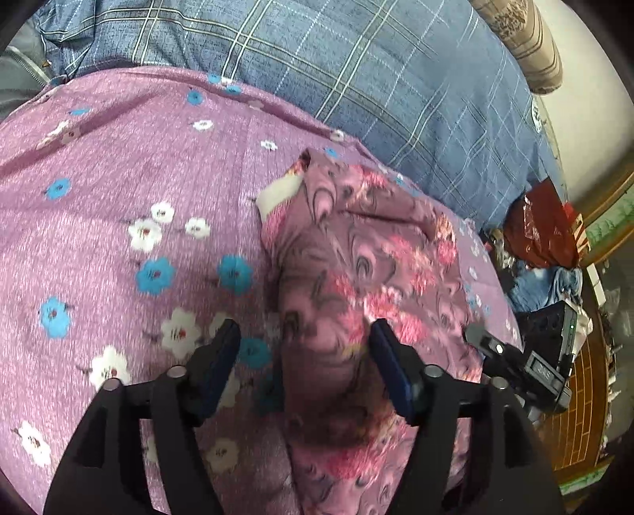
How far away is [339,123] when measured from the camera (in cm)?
33.5

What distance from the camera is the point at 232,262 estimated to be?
0.160 metres

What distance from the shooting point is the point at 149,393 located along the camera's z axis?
6.3 cm

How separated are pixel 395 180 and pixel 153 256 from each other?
381 mm

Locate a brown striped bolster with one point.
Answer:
[523,39]

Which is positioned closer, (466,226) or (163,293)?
(163,293)

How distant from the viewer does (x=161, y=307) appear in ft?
0.397

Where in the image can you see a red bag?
(543, 229)

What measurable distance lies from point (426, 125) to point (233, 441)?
0.496m

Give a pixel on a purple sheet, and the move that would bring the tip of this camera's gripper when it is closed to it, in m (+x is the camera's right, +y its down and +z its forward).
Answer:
(119,166), offset (-0.148, -0.109, 0.006)

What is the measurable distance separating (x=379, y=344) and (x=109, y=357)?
140 millimetres

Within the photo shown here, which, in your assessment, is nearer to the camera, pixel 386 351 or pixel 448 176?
pixel 386 351

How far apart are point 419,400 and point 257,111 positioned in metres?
0.334

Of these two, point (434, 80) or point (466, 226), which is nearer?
point (434, 80)

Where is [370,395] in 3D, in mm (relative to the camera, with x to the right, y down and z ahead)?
(31, 68, 109)

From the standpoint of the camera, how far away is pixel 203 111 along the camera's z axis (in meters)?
0.216

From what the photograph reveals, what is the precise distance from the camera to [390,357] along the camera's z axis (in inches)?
3.47

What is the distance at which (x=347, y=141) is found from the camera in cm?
35.2

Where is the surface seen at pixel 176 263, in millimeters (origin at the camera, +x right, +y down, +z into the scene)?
(-83, 1, 137)

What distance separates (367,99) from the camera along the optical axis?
0.311 meters
